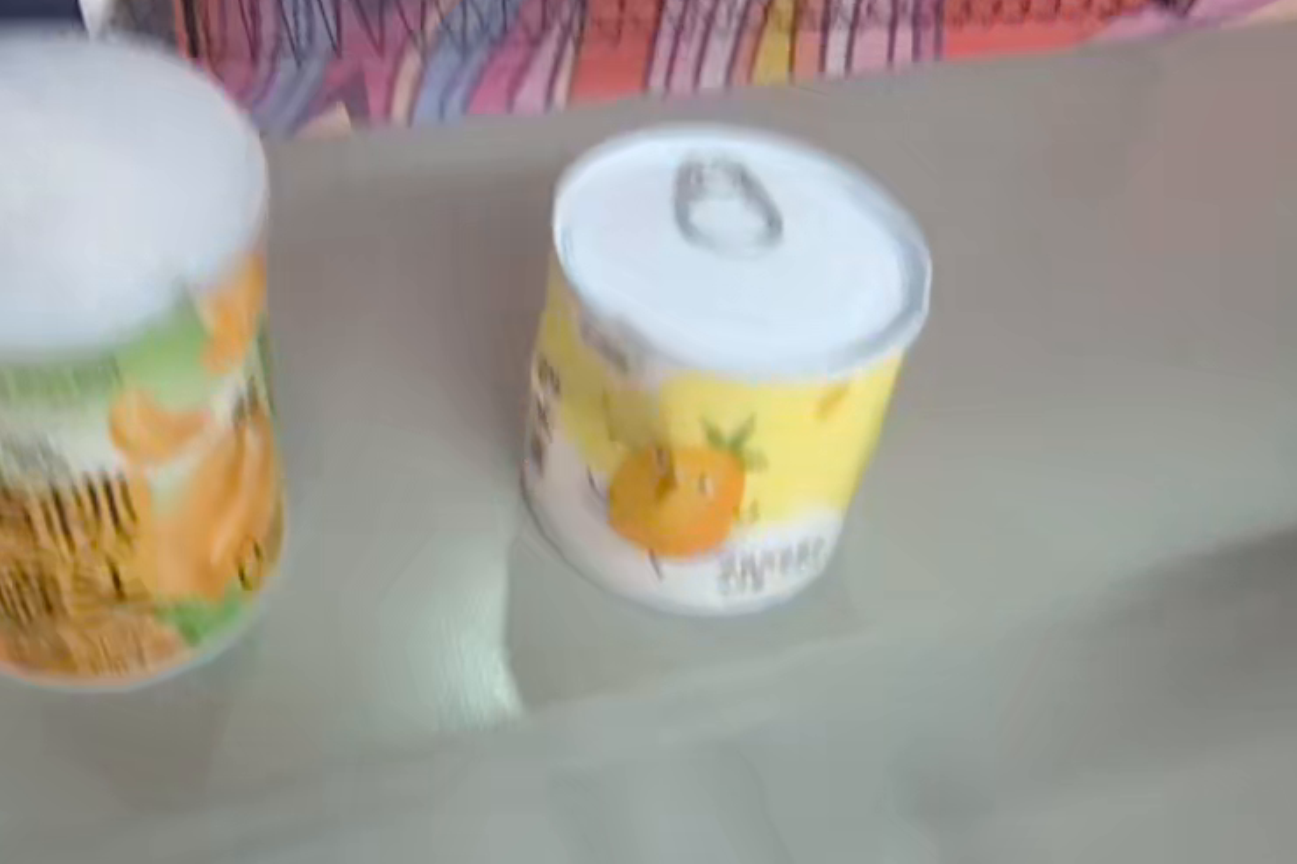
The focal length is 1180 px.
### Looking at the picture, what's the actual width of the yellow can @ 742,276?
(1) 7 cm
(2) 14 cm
1

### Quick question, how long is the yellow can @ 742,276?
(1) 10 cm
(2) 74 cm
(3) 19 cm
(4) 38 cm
1

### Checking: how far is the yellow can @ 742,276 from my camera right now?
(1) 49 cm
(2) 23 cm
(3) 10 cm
2

